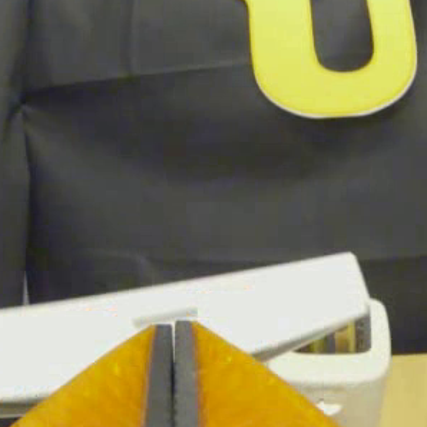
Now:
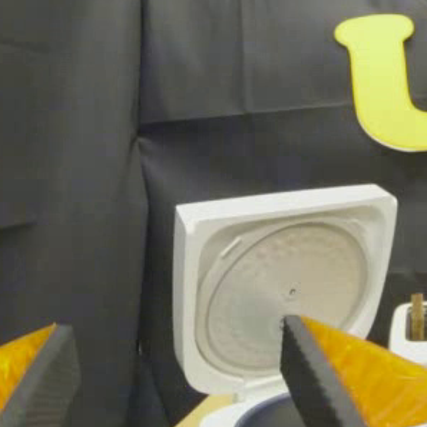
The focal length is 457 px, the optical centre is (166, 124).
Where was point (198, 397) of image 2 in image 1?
hidden
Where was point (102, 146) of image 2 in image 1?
out of view
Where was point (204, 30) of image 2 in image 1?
out of view
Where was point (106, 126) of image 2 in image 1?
out of view
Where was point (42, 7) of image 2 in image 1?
out of view
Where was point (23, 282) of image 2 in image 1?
out of view
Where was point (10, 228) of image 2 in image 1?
out of view
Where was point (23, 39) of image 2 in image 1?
out of view
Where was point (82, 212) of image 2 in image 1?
out of view
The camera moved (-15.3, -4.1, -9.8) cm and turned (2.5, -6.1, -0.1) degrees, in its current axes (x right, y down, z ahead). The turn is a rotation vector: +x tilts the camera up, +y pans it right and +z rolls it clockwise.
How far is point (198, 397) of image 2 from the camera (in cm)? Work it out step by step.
Match in image 1: hidden, so can't triangulate
Estimated depth ≈ 103.0 cm
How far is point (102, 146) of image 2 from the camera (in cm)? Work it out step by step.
Match in image 1: out of view, so can't triangulate
Estimated depth ≈ 110.3 cm
